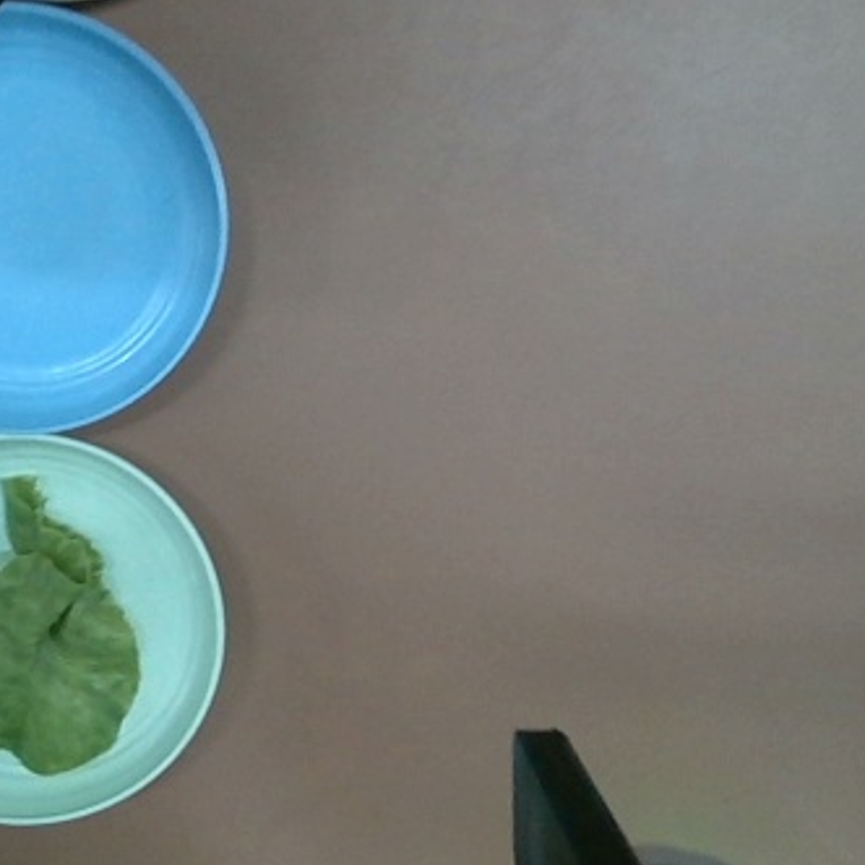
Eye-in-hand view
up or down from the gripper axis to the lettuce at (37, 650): down
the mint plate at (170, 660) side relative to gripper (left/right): left
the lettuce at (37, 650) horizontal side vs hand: left
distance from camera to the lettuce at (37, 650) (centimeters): 50
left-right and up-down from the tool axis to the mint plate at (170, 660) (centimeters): 4 to the left / 12 down
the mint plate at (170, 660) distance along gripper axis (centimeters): 33
